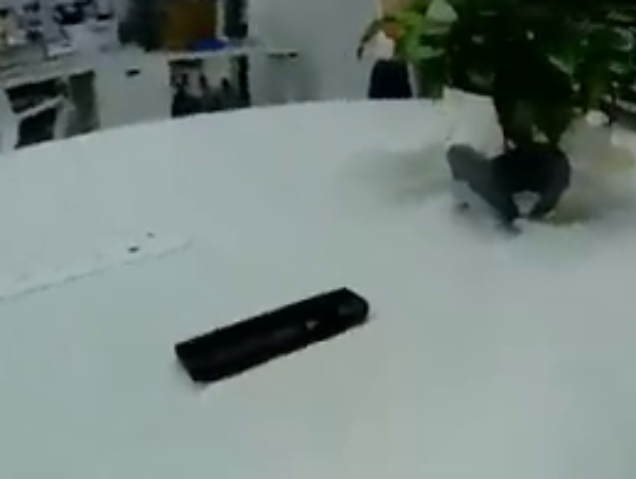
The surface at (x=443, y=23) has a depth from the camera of 66.8 cm.
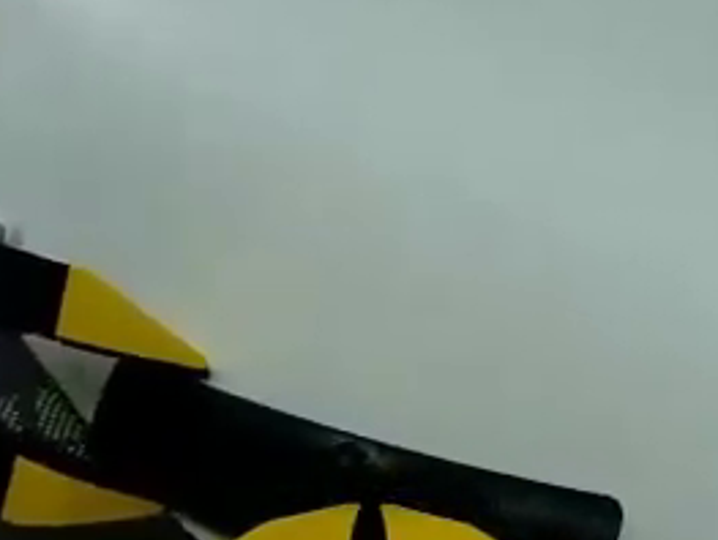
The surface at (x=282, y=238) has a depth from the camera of 18.4 cm.
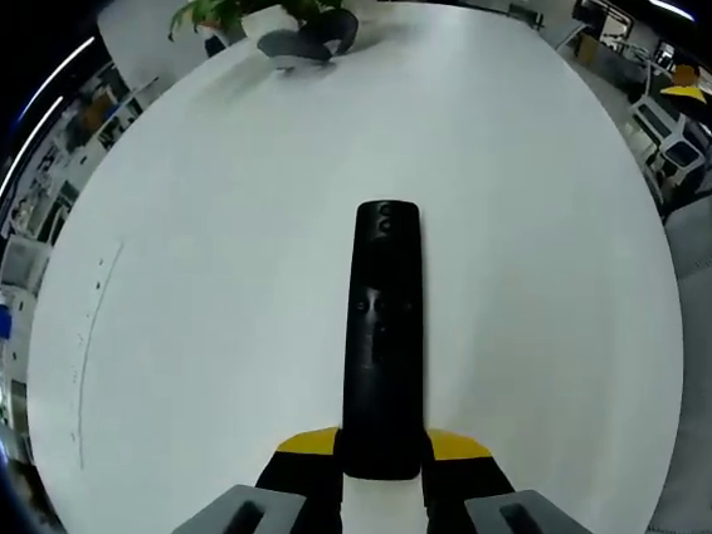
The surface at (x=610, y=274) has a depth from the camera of 12.9 cm.
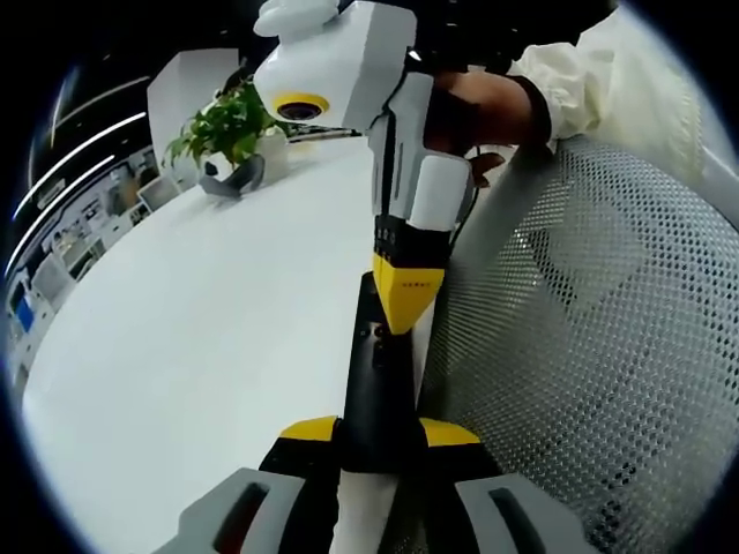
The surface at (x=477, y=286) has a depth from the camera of 16.7 cm.
